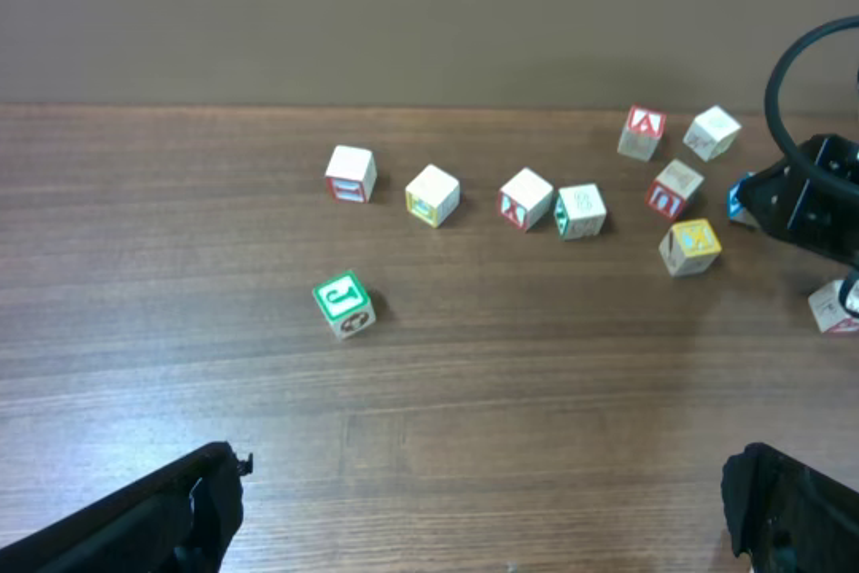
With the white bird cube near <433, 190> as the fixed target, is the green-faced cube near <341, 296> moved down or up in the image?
up
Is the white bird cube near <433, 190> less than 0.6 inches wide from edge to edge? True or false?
False.
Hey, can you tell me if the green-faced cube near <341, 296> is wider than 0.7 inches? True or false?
True.
